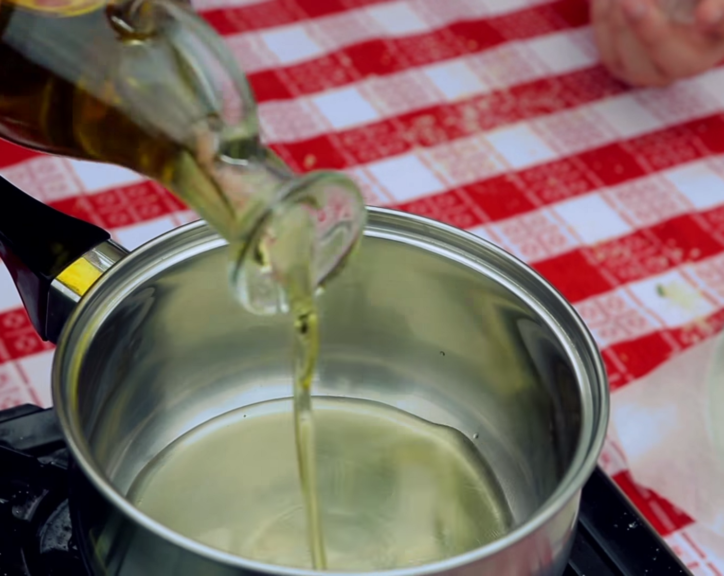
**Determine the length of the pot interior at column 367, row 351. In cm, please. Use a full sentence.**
The overall length of the pot interior at column 367, row 351 works out to 15.7 centimeters.

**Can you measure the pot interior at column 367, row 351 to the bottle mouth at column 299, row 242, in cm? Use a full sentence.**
From the pot interior at column 367, row 351 to the bottle mouth at column 299, row 242 it is 11.4 centimeters.

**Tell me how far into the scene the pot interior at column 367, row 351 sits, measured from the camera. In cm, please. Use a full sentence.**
The range from the camera to the pot interior at column 367, row 351 is 49.9 centimeters.

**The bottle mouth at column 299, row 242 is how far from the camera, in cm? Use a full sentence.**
The distance from the camera to the bottle mouth at column 299, row 242 is 39.0 centimeters.

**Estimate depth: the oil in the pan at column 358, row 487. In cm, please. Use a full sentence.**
Measured from the camera, the oil in the pan at column 358, row 487 is 48.0 centimeters away.

